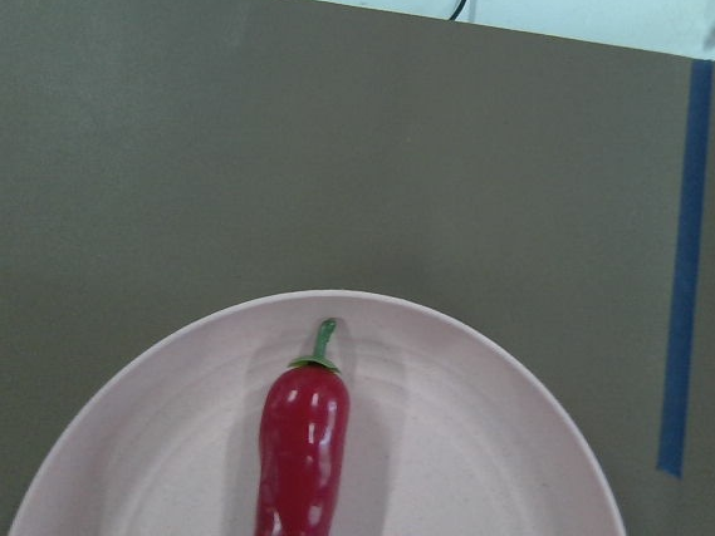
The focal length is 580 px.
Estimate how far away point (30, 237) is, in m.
0.272
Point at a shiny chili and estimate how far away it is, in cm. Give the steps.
Pixel: (305, 411)
Endpoints: (260, 423), (345, 434)
Size in the image = √((345 − 260)² + (434 − 423)²) = 86 px
Physical size ≈ 3.2 cm
Depth = focal length × physical size / size in the image = 580 × 3.2 / 86 = 21.6 cm
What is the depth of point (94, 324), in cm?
26.0
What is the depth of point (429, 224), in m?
0.269
